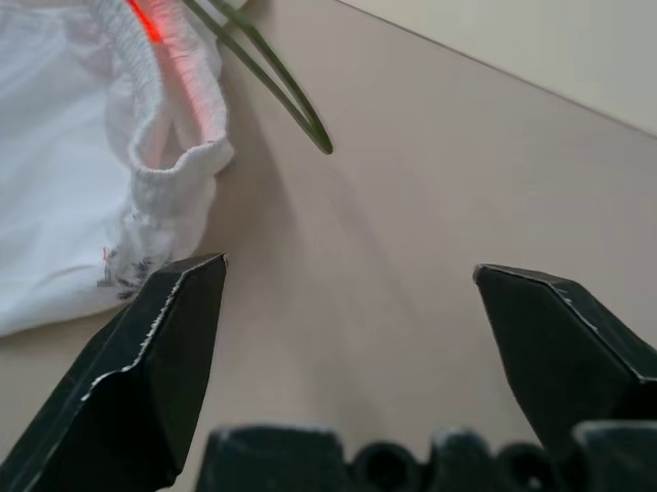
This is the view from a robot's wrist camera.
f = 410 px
is the camera less than 15 cm away from the surface at (86, 156)
A) No
B) Yes

A

How far away does the surface at (585, 333) sit from the point where this was shot?
A) 10 cm
B) 6 cm

B

The surface at (215, 164) closer than the surface at (575, 319)?
A) No
B) Yes

A

What's the depth to the surface at (39, 221)?
A) 6 cm
B) 25 cm
C) 3 cm
D) 12 cm

B

